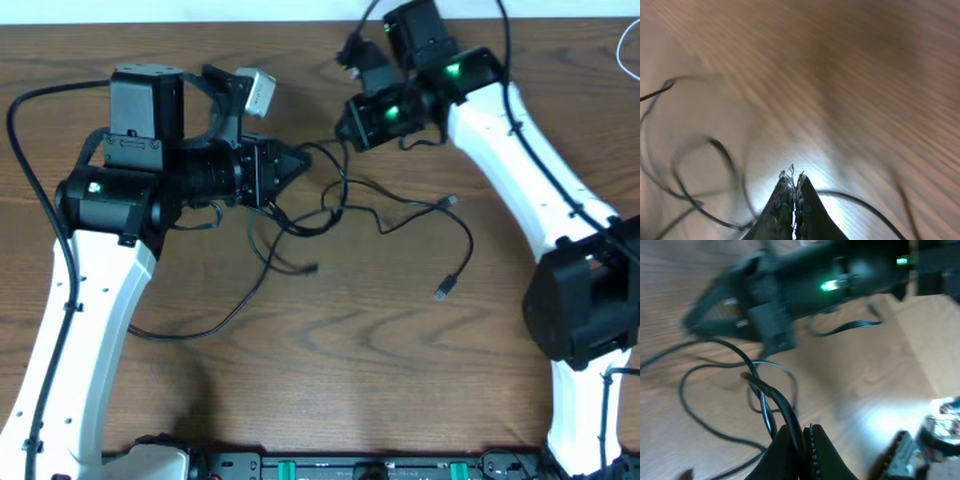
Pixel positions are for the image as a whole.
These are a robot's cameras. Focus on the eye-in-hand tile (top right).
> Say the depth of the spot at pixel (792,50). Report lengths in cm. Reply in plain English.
From the lens, the spot at pixel (792,50) is about 27.9 centimetres away.
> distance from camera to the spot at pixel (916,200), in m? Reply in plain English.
From where the picture was taken, the spot at pixel (916,200) is about 0.212 metres away.
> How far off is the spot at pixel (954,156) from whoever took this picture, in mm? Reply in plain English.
The distance from the camera to the spot at pixel (954,156) is 202 millimetres.
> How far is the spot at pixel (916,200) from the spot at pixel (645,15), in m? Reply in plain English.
Going straight from the spot at pixel (916,200) to the spot at pixel (645,15) covers 0.571 metres.
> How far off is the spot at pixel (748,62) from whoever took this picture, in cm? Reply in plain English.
Seen from the camera, the spot at pixel (748,62) lies at a depth of 30.8 centimetres.
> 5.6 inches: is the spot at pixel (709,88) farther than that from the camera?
Yes.
